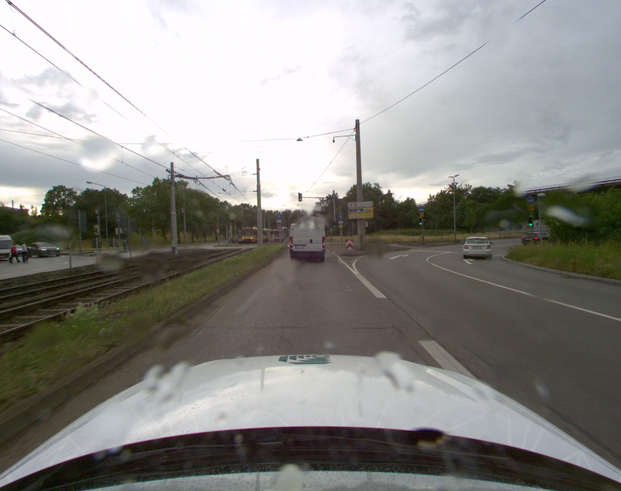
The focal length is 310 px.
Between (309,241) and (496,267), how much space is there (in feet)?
29.4

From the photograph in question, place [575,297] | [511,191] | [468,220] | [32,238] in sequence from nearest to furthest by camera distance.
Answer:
[575,297]
[468,220]
[511,191]
[32,238]

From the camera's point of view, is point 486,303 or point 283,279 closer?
point 486,303

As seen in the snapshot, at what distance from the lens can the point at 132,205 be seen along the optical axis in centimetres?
7056

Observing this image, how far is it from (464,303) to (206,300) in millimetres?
5656

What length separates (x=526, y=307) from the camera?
258 inches

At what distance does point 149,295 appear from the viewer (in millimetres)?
6885

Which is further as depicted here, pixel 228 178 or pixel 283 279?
pixel 228 178

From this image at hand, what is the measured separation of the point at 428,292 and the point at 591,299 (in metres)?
3.41

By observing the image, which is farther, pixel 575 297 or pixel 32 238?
pixel 32 238

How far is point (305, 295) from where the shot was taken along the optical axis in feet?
25.7

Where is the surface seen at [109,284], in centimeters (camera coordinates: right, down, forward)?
(-691, 130, 1053)

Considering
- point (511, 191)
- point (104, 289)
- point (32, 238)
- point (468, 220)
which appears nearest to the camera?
point (104, 289)

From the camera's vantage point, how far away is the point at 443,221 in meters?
62.5

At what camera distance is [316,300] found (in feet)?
24.0

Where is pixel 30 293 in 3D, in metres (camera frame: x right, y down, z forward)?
(-8.52, 1.44, 9.26)

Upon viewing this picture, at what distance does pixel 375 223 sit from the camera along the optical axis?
7038 centimetres

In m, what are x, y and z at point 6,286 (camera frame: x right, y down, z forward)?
(-10.62, 1.38, 10.59)

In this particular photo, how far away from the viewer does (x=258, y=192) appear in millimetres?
29979

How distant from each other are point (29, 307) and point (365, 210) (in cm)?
2452

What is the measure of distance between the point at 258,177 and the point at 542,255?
22937 mm

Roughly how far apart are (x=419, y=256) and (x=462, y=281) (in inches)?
452

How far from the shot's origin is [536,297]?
296 inches
